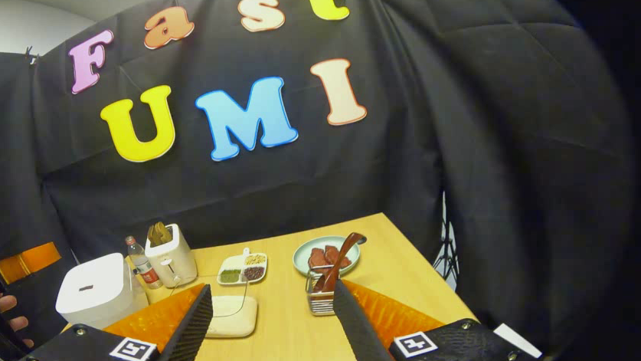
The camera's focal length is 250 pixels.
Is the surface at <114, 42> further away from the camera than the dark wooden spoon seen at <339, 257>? Yes.
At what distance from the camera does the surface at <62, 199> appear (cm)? 64.2 cm.
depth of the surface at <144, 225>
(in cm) 81.9 cm.
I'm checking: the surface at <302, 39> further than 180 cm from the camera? No.
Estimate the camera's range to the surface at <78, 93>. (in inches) 23.1 in.
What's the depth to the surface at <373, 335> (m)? 0.083 m.
